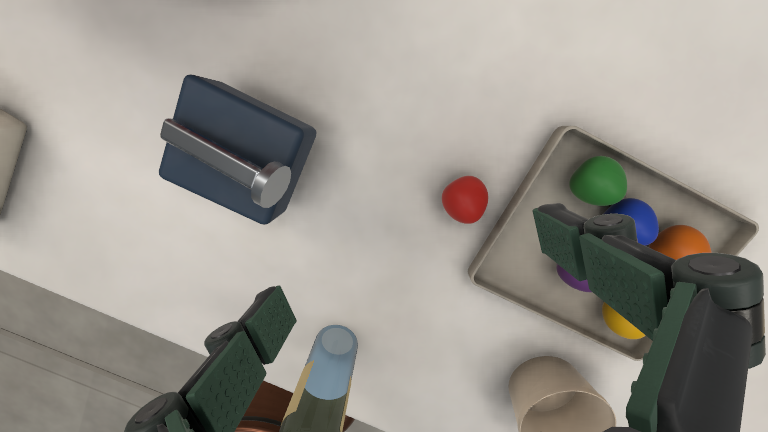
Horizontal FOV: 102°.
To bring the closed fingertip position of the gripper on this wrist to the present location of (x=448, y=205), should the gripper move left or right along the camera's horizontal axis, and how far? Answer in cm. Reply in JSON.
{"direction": "right", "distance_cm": 4.9}

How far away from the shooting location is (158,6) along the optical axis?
291 millimetres

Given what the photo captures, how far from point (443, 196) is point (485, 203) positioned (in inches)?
1.56

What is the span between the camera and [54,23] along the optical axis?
29.9 cm

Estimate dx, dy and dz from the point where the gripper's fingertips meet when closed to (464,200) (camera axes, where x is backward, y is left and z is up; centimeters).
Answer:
(-11.6, -6.1, 4.2)

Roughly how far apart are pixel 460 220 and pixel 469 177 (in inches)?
1.64

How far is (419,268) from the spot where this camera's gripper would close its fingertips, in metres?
0.19

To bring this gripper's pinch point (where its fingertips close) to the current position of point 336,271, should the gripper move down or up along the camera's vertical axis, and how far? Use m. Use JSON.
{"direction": "down", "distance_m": 0.035}

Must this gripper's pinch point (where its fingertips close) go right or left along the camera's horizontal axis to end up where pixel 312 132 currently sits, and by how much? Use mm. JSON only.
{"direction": "left", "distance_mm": 74}

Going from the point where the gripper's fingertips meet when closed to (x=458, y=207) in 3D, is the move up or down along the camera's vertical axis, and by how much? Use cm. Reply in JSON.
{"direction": "up", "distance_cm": 3.6}

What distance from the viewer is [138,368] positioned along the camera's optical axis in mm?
1350

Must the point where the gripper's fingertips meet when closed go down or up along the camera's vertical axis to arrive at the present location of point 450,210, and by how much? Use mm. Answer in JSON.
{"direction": "up", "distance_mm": 33}

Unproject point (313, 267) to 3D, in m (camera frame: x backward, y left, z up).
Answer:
(-0.357, 0.081, -0.059)

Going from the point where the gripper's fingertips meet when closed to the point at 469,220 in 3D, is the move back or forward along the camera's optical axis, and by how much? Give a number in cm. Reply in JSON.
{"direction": "forward", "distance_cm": 12.5}

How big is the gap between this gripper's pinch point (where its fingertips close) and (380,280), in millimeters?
196

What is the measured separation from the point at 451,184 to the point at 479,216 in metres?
0.04

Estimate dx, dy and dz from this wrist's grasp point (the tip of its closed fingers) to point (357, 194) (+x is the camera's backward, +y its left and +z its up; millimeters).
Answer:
(-164, 40, 51)

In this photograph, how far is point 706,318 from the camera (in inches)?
2.77

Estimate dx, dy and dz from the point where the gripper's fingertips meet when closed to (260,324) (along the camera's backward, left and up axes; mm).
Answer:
(21, 70, -23)

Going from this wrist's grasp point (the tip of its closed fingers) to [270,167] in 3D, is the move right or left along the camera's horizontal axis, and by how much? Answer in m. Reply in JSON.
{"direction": "left", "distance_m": 0.093}
